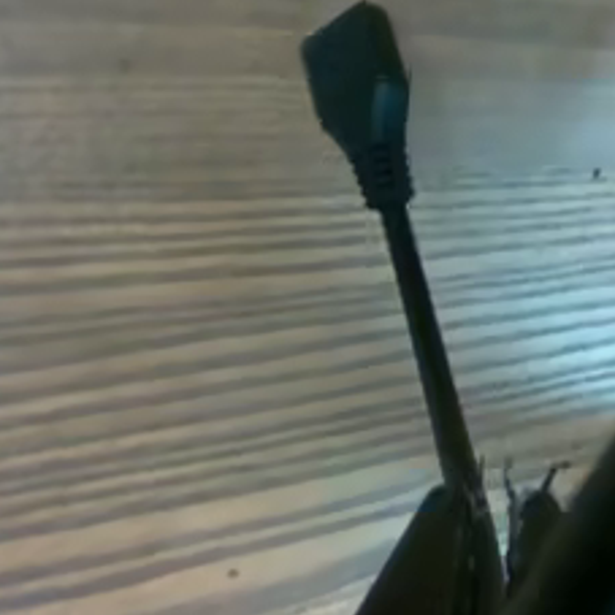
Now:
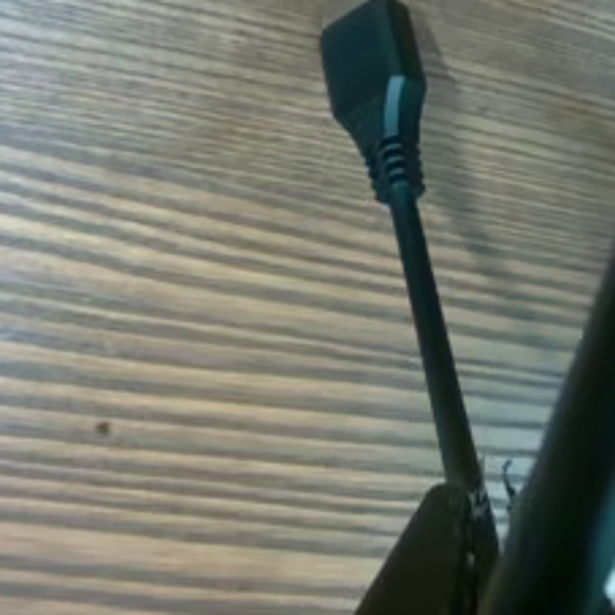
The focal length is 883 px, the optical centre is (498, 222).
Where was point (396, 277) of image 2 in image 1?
[215, 237]
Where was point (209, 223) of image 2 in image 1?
[21, 231]
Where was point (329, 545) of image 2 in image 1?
[216, 491]
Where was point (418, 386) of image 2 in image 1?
[260, 329]
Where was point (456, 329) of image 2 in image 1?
[281, 270]
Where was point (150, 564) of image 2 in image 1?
[50, 558]
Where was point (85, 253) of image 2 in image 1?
out of view
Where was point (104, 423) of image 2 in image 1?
out of view
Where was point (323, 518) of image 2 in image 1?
[204, 470]
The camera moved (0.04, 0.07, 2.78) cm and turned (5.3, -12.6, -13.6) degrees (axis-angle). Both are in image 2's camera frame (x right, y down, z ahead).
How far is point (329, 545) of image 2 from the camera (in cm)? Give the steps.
Same point in image 1: (216, 491)
Lens distortion: small
Without the rotation = (216, 491) rotated by (-5.3, 12.6, 13.6) degrees = (350, 515)
Disparity in y = 515 − 545 = -30 px
Pixels from centre = 515 − 222 = 293 px
Depth = (focal length × move down − pixels from centre × move ahead) ÷ disparity = (883 × 0.07 − 293 × 2.78) ÷ (-30) = (61.81 − 814.54) ÷ (-30) = -752.73 ÷ (-30) = 25.1 cm
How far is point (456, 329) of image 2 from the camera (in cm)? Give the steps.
Same point in image 1: (281, 270)
Lens distortion: small
Without the rotation = (281, 270) rotated by (-5.3, 12.6, 13.6) degrees = (462, 321)
Disparity in y = 321 − 329 = -8 px, too small to triangulate
Estimated depth ≈ 23.3 cm
